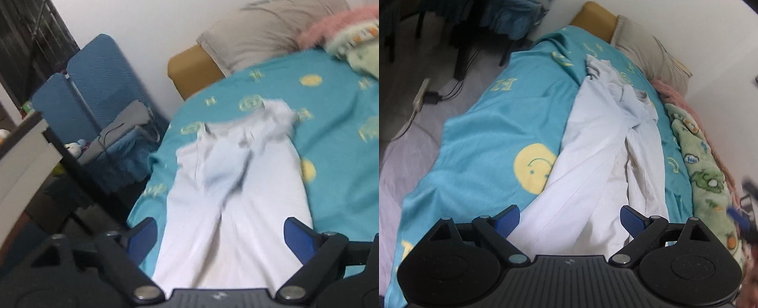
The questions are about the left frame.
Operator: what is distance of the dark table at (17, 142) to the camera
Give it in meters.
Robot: 0.676 m or so.
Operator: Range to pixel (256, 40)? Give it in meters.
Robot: 0.950 m from the camera.
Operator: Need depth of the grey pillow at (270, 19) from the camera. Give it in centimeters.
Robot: Around 91.8 cm.
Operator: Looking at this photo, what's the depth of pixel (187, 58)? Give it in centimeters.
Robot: Somewhere near 118.7 cm.
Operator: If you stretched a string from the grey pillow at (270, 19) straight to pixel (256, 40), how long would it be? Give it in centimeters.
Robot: It's about 12.0 cm.
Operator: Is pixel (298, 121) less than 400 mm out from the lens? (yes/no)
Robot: No
